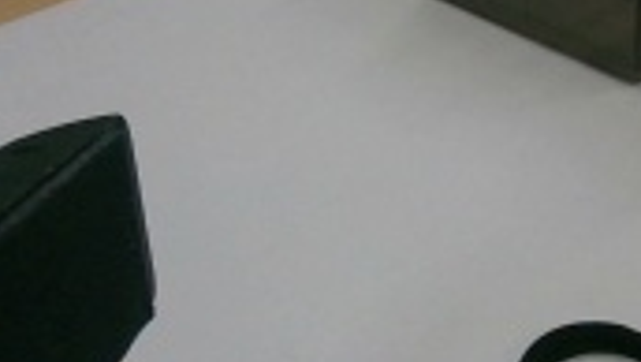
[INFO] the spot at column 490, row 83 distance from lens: 31.6 centimetres
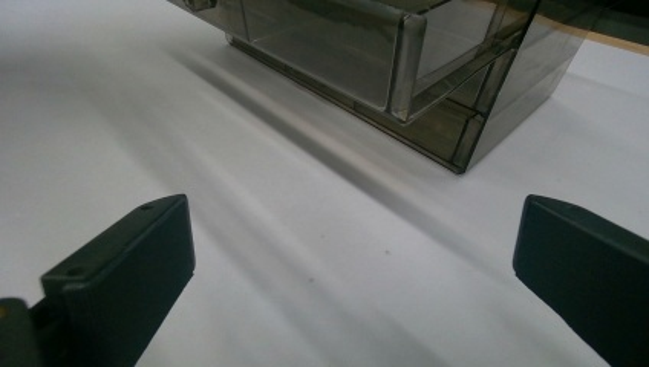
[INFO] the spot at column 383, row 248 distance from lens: 14.5 centimetres
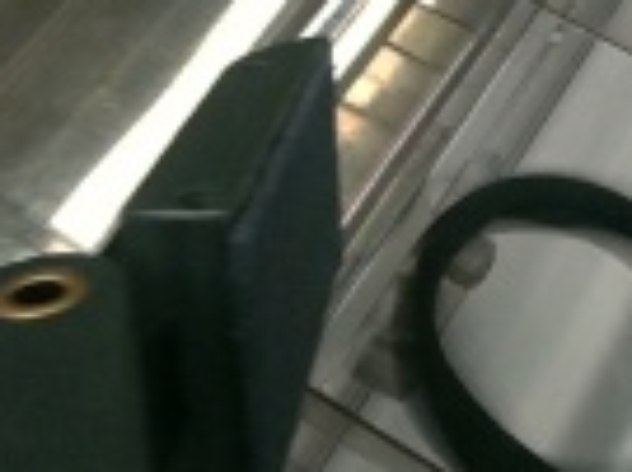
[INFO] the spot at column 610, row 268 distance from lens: 21.0 centimetres
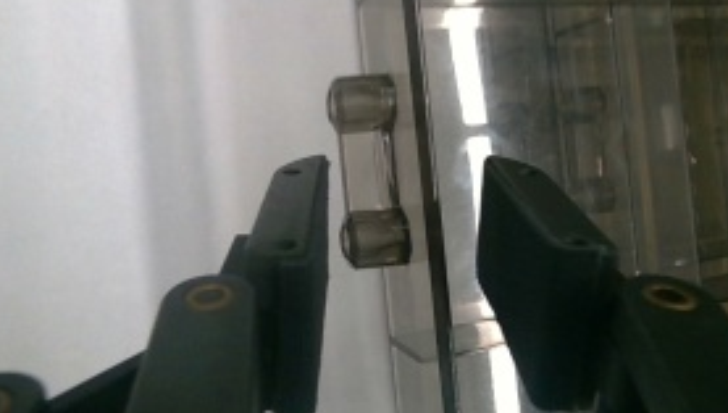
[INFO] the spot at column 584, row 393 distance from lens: 7.9 centimetres
